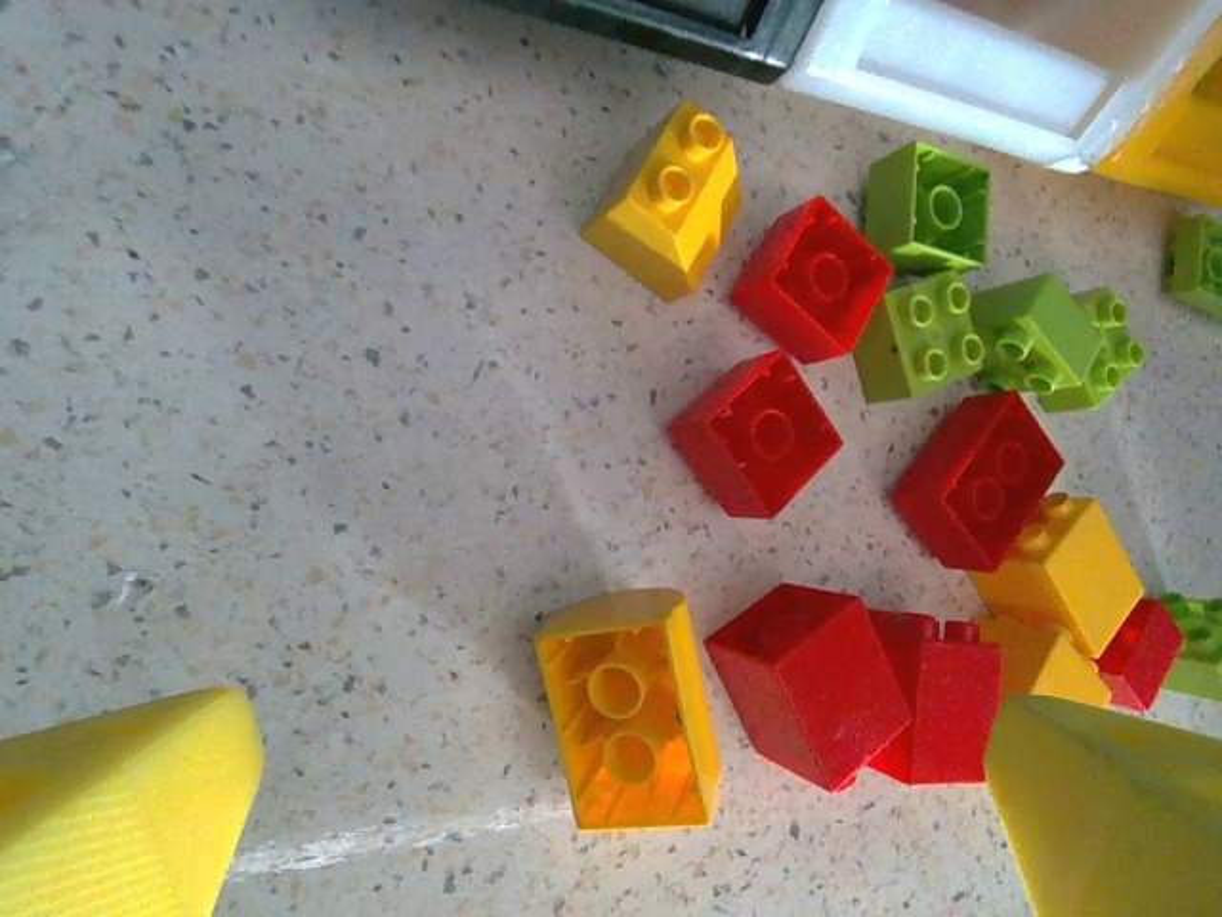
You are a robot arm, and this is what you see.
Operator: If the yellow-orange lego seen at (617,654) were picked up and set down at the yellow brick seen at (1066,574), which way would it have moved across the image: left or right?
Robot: Right
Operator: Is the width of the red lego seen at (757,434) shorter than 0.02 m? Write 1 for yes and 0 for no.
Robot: 0
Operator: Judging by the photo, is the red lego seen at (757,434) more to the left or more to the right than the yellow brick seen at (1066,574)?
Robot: Left
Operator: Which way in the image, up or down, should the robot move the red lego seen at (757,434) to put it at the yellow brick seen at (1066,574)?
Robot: Down
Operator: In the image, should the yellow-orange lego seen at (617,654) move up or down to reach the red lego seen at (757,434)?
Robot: Up
